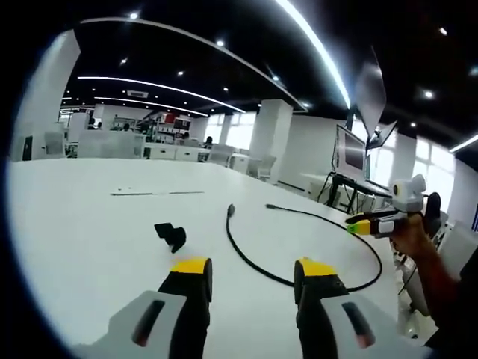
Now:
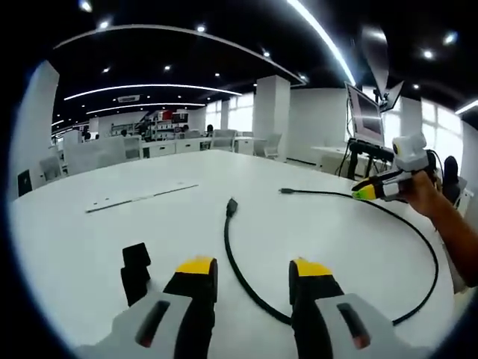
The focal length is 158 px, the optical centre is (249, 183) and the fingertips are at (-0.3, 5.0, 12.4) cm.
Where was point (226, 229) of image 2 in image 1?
[227, 224]
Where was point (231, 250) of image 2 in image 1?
[235, 242]
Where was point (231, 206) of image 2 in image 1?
[231, 209]
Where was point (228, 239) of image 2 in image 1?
[230, 232]
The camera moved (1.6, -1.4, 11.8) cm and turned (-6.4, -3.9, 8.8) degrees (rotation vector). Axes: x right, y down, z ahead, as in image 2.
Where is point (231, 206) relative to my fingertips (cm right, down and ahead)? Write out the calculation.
Match in image 1: (231, 209)
Lens distortion: too large to triangulate
Depth ~ 26.4 cm
Right of the camera = (x - centre x) * depth / focal length = (231 - 249) * 26.4 / 158 = -3.0 cm
Down from the camera = (y - centre y) * depth / focal length = (206 - 183) * 26.4 / 158 = 3.8 cm
Offset = (right, down, depth) - fingertips = (-3.0, 3.8, 26.4) - (-0.3, 5.0, 12.4) = (-2.7, -1.2, 14.0) cm
Would the fingertips close on that exact spot? no
